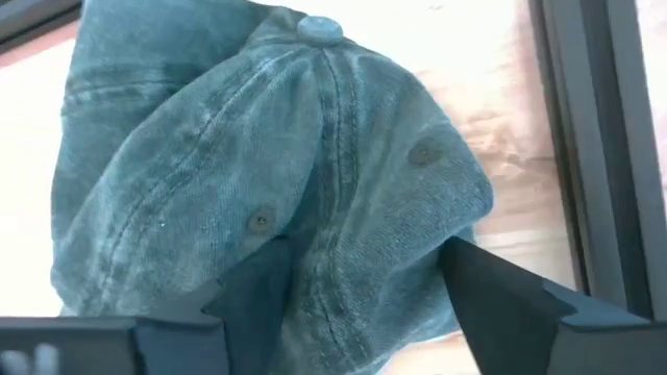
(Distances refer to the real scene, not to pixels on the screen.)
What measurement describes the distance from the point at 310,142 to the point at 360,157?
0.01m

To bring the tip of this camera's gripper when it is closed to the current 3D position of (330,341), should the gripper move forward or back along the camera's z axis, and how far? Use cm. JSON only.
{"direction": "back", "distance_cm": 2.0}

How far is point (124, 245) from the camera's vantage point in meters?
0.10

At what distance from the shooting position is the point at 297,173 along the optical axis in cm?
9.9

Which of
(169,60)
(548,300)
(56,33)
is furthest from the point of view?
(56,33)

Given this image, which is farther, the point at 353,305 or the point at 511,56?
the point at 511,56

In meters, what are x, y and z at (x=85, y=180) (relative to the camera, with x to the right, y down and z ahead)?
(-0.085, -0.003, 0.115)

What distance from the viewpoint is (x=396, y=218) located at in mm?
90

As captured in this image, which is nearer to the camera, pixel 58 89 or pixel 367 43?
pixel 367 43

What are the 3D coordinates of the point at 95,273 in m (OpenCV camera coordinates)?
(-0.072, 0.025, 0.102)

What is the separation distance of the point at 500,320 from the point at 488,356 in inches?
0.48

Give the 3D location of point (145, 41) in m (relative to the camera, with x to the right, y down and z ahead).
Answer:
(-0.063, -0.050, 0.112)

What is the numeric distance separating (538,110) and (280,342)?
11.6cm

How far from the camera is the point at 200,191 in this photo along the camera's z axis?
98 mm

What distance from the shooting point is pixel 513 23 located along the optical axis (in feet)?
0.39

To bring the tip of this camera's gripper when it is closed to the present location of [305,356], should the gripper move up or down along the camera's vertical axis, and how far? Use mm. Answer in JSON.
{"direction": "down", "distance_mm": 27}

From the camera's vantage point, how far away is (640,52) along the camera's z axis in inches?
3.86

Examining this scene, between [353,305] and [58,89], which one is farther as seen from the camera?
[58,89]

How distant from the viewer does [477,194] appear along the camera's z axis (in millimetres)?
91

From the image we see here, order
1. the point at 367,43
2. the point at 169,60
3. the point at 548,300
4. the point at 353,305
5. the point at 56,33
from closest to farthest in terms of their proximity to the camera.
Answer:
the point at 548,300 → the point at 353,305 → the point at 169,60 → the point at 367,43 → the point at 56,33

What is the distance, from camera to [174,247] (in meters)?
0.10

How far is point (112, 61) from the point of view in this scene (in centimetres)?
11.2

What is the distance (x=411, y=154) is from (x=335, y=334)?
0.05 m

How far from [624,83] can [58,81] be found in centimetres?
25.2

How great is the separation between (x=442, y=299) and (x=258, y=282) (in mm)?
58

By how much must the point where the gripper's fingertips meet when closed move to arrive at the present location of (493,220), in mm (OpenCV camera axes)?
(51, -7, 21)

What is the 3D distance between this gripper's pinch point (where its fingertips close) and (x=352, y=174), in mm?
25
